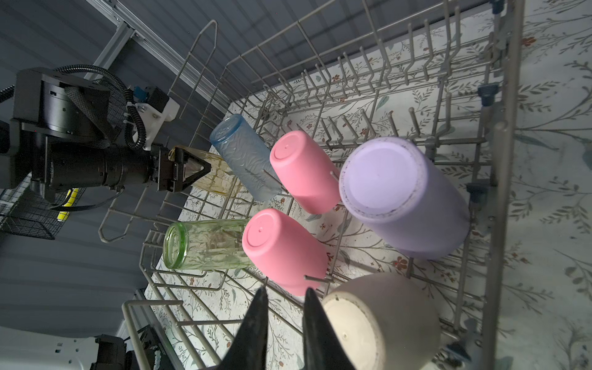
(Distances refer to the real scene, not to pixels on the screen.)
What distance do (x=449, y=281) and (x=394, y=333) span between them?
145 millimetres

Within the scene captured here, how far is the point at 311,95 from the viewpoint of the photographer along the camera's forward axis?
522 mm

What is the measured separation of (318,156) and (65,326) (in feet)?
2.820

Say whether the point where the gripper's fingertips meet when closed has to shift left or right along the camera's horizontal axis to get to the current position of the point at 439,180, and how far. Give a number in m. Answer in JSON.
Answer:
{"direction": "right", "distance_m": 0.103}

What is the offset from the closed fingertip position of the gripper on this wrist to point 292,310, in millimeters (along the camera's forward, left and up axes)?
(234, -12, -144)

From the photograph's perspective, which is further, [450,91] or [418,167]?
[450,91]

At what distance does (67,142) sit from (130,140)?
7.6cm

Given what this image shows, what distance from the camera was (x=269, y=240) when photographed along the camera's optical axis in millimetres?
222

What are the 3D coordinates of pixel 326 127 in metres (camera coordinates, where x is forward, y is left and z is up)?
(0.431, -0.085, 0.103)

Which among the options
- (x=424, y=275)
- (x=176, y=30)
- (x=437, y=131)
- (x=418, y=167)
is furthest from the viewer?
(x=176, y=30)

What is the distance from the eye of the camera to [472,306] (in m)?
0.209

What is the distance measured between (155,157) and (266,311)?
0.332m

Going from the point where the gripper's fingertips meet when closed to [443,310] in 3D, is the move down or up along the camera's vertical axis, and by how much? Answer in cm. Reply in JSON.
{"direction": "down", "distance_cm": 8.0}

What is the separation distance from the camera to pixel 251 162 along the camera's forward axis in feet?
1.141

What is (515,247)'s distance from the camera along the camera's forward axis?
0.679 feet

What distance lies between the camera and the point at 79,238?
605 millimetres

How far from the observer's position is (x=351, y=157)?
16.3 cm

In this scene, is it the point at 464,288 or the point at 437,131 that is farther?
the point at 437,131

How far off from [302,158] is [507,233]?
227mm

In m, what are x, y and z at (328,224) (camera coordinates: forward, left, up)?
(0.350, -0.073, -0.071)

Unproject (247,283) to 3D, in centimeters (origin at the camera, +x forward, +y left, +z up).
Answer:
(40.8, 7.3, -19.1)

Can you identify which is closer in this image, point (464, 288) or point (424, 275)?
point (464, 288)

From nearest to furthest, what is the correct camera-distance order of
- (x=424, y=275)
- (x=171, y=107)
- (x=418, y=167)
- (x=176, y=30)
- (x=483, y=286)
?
(x=418, y=167) < (x=483, y=286) < (x=424, y=275) < (x=171, y=107) < (x=176, y=30)

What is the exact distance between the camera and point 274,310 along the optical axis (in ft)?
1.139

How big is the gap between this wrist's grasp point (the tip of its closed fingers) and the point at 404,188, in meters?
0.096

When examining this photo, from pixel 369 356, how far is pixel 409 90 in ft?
1.210

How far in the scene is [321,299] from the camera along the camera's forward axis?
291 mm
